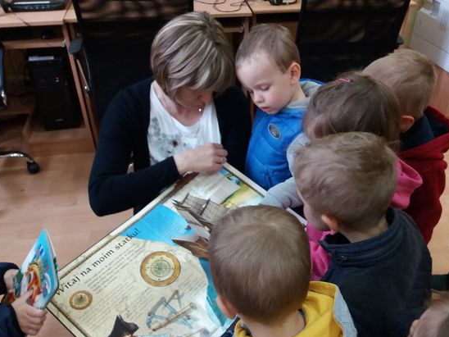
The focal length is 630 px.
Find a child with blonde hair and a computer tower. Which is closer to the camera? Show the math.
Child with blonde hair: at (365, 245), depth ≈ 119.1 cm
Computer tower: at (54, 90), depth ≈ 271.6 cm
Depths: 119.1 < 271.6
Answer: child with blonde hair
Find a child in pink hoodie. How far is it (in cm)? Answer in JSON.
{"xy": [348, 116], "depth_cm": 134.9}
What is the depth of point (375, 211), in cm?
122.5
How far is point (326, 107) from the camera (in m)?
1.369
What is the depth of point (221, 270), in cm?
108.5
